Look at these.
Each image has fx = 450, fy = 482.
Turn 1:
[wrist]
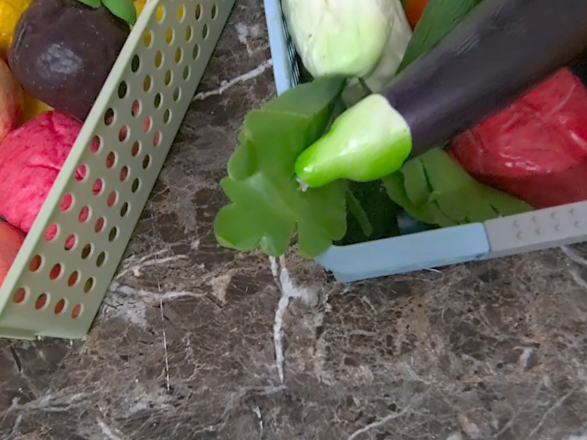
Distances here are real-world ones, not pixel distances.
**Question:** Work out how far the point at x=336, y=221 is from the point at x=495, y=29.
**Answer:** It's about 9.0 centimetres.

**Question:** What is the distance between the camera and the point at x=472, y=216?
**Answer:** I'd estimate 19.7 centimetres.

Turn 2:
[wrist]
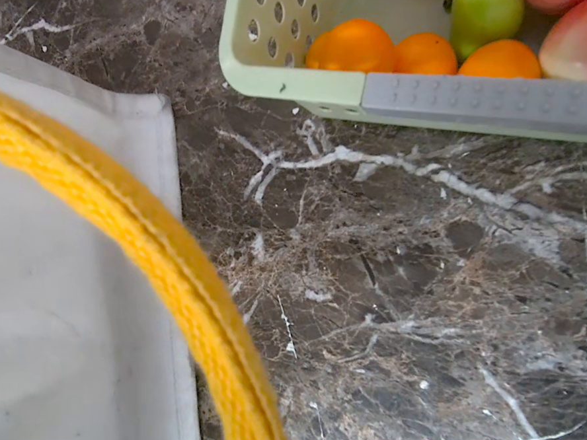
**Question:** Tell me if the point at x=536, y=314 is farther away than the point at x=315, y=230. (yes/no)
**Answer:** No

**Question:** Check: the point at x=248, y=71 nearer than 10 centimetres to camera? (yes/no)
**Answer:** No

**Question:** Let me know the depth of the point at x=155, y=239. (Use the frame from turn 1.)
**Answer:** Roughly 27.2 centimetres from the viewpoint.

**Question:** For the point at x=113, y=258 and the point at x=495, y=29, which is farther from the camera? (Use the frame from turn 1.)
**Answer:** Probably the point at x=113, y=258.

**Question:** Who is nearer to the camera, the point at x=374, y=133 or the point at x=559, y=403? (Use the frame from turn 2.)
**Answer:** The point at x=559, y=403 is nearer the lens.

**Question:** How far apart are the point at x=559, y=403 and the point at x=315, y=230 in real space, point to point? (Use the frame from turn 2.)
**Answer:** It's about 13.7 centimetres.

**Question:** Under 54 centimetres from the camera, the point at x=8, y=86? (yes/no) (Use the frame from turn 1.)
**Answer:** Yes

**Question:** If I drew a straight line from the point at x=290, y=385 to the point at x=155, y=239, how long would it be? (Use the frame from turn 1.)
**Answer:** Looks like 11.7 centimetres.

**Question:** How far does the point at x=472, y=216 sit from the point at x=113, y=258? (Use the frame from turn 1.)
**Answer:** About 19.5 centimetres.

